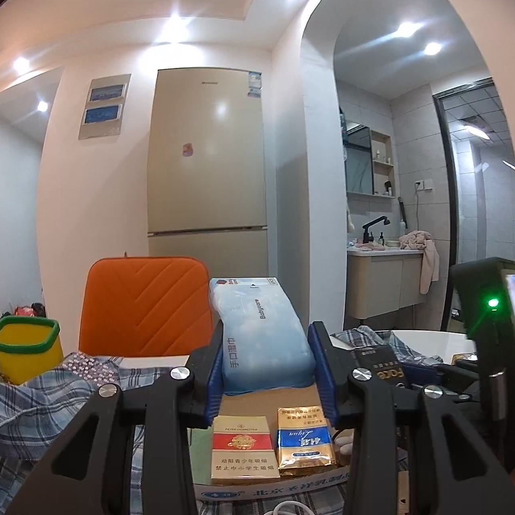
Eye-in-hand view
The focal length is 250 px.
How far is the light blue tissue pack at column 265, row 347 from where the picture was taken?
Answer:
9.8cm
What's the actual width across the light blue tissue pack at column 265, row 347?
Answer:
3.5cm
